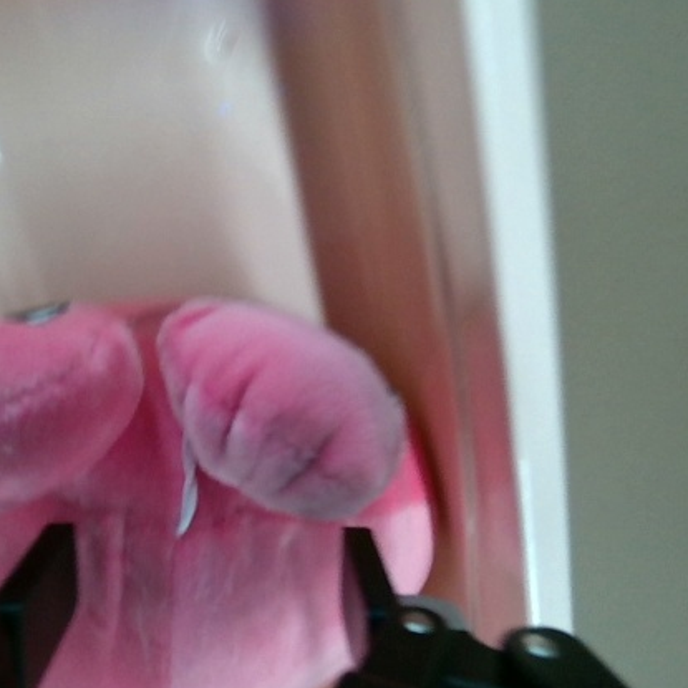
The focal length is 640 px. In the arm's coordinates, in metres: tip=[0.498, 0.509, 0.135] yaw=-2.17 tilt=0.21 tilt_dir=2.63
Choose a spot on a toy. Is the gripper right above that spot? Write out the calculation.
Toy: at (209, 436)
Going straight down, the gripper lands at: (215, 536)
Gap right in the picture ~ -0.001 m
Gap up in the picture ~ 0.033 m
Picture right, in the arm's axes = (cos(yaw), sin(yaw)) = (cos(-2.17), sin(-2.17)) = (-0.564, -0.826)
Picture up, in the arm's axes = (-sin(yaw), cos(yaw)) = (0.826, -0.564)
Move = gap right * picture right + gap up * picture up = -0.001 * (-0.564, -0.826) + 0.033 * (0.826, -0.564) = (0.028, -0.018) m
Target = tip + move = (0.498, 0.509) + (0.028, -0.018) = (0.526, 0.491) m
Length of the move = sqrt(0.028**2 + (-0.018)**2) = 0.033 m
Lined up (within 0.02 m)? 0.033 >= 0.02, so no
